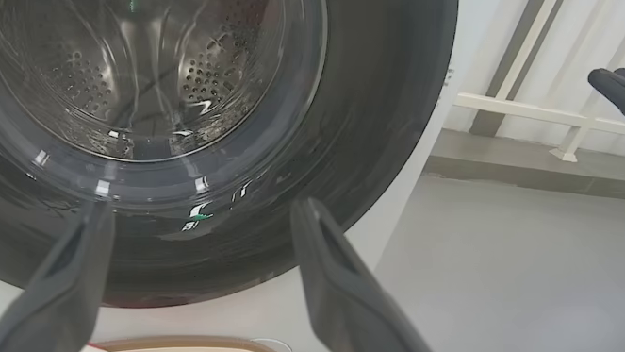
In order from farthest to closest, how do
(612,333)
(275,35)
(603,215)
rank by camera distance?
(603,215), (612,333), (275,35)

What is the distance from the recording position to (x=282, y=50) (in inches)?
15.36

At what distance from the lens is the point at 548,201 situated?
1589mm

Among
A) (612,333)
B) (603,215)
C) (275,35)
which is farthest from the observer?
(603,215)

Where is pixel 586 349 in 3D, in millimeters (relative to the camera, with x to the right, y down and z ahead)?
(489, 313, 978)

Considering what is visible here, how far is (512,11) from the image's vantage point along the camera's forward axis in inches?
58.70

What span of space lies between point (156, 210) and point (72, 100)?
0.13 meters

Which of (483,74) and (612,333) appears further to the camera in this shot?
(483,74)

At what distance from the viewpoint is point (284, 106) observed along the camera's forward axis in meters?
0.41

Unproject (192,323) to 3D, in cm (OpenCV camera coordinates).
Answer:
(-13.3, 16.6, 51.5)

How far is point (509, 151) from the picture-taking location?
1757mm

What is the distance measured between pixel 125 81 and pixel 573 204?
1.58 meters

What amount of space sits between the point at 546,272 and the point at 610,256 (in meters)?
0.28

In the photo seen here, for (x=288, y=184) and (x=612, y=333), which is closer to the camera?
(x=288, y=184)

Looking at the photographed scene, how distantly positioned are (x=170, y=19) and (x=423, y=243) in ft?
3.02

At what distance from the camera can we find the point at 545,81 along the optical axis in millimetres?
1728

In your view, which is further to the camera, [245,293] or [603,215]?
[603,215]

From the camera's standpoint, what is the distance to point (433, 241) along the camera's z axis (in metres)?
1.18

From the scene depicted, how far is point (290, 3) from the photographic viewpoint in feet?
1.20

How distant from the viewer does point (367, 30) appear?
1.204 ft

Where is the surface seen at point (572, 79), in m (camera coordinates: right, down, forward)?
(0.836, -0.320, 1.690)

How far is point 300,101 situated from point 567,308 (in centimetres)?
91.9

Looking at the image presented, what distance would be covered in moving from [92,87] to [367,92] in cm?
23.7
